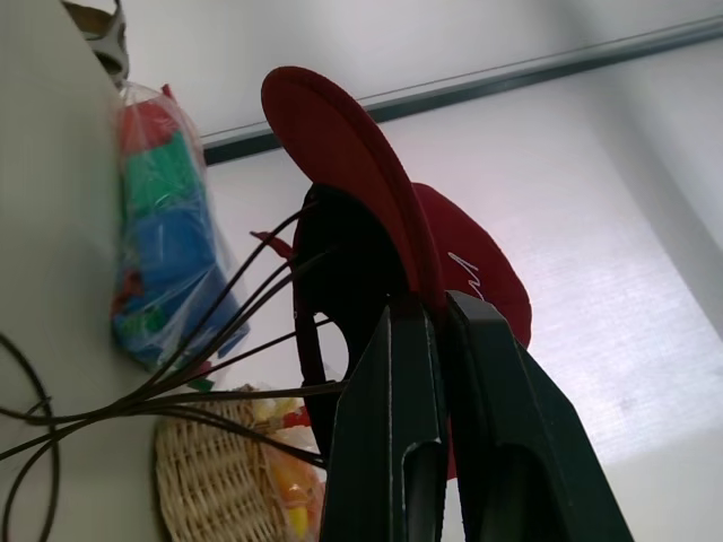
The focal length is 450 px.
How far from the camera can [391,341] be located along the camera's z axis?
7.4 centimetres

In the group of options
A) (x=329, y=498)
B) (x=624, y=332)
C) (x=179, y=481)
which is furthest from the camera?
(x=624, y=332)

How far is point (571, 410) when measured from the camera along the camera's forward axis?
0.064m

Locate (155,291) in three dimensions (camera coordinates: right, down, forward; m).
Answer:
(-0.154, 0.016, 0.340)

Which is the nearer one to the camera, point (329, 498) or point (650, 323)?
point (329, 498)

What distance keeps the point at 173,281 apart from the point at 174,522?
172 mm

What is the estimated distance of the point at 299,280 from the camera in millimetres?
161

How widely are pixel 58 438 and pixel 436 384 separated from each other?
245 mm

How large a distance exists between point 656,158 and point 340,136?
1075 millimetres

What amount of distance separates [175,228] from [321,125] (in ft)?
0.955

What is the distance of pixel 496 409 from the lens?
0.205 ft

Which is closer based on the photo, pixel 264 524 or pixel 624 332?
pixel 264 524

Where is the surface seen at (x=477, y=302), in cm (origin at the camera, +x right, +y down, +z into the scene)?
(2.4, 0.6, 8.7)

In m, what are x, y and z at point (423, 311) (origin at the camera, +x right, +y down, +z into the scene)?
(0.012, 0.007, 0.081)

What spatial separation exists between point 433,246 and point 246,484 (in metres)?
0.324

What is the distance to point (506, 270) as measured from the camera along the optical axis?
18.0 cm

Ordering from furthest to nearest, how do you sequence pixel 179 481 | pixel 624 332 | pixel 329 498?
pixel 624 332
pixel 179 481
pixel 329 498

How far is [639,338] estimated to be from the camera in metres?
0.801

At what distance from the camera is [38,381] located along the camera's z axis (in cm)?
23.3

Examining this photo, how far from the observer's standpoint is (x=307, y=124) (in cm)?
11.8

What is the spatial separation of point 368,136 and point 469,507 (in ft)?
0.239

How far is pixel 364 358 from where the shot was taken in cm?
7.3
